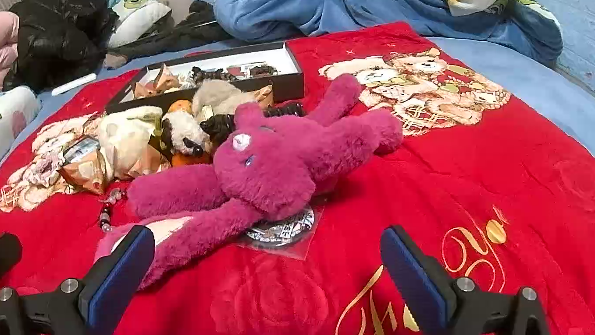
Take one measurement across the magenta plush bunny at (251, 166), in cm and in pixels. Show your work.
Actual size ≈ 7.2 cm
Endpoints: (234, 132), (278, 220)
Apparent size = √((278 - 234)² + (220 - 132)²) = 98 px
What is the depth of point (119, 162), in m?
0.248
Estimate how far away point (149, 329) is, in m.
0.124
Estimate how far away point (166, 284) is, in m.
0.153
